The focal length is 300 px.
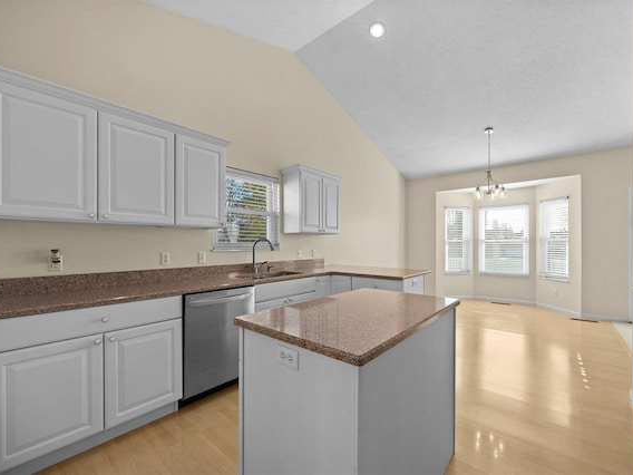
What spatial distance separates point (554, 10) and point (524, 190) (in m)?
3.81

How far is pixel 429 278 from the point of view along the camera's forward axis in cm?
637

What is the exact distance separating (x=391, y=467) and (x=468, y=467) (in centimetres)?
91

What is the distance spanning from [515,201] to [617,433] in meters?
5.11

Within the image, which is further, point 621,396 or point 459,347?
point 459,347

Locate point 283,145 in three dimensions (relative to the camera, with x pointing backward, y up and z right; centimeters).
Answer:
(-394, 120, -42)

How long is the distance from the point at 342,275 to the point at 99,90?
2800 millimetres

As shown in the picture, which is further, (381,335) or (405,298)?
(405,298)

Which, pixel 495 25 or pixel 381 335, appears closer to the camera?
pixel 381 335

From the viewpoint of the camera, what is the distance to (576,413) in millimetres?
2127

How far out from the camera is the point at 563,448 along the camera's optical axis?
69.5 inches

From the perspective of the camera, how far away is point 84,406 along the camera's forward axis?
1732mm

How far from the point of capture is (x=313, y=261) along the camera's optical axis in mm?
4249

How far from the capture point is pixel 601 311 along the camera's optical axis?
4.66 metres

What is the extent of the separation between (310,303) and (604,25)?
3983mm

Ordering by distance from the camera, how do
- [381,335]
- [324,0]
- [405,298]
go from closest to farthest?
[381,335] < [405,298] < [324,0]

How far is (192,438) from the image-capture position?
1924 mm

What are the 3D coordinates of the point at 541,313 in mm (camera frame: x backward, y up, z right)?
(-5099, -1317, 3880)

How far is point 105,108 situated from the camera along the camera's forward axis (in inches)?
81.0

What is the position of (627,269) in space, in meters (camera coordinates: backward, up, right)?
(-4.43, -0.48, 4.71)

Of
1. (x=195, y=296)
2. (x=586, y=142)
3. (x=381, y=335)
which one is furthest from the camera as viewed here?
(x=586, y=142)

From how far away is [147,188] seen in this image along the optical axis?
2.30 metres

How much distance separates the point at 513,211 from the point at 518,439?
542 centimetres
